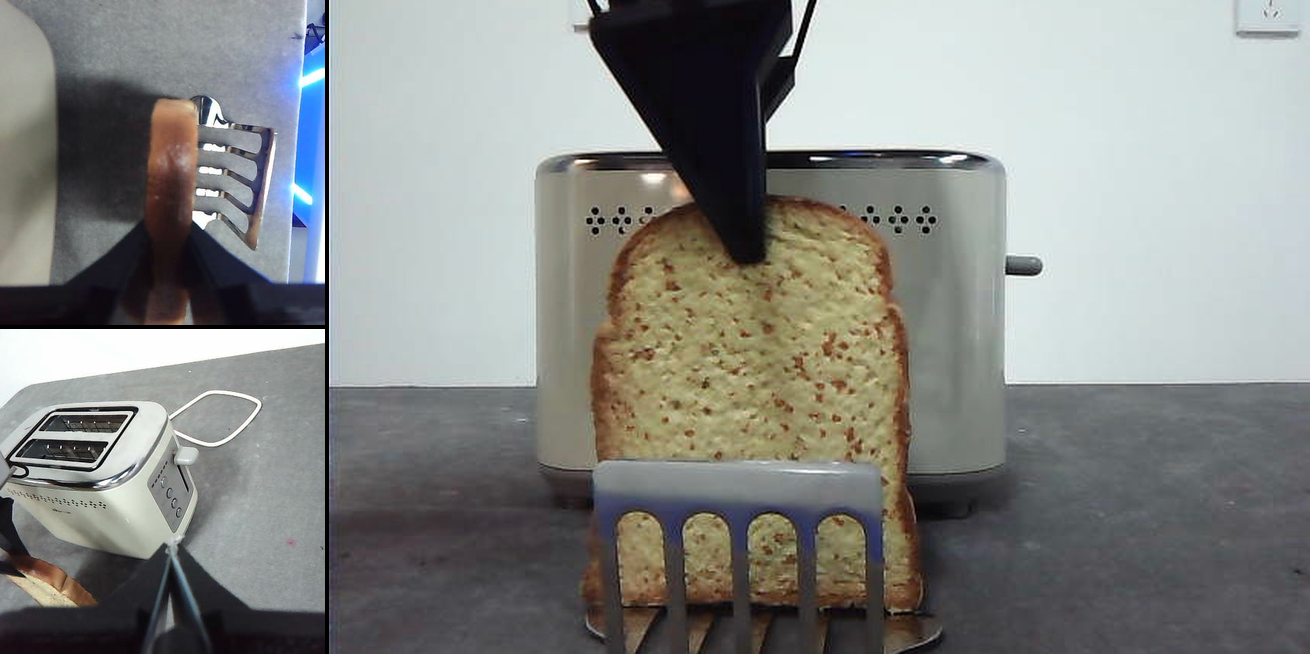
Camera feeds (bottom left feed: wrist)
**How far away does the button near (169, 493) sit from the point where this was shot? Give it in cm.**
about 38.7 cm

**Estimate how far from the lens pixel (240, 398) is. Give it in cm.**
about 64.0 cm

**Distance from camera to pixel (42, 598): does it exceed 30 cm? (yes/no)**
yes

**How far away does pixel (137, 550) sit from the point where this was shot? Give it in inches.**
about 16.6 in

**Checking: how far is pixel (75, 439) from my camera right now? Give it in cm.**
about 39.3 cm

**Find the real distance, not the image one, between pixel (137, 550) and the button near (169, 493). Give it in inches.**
about 3.8 in

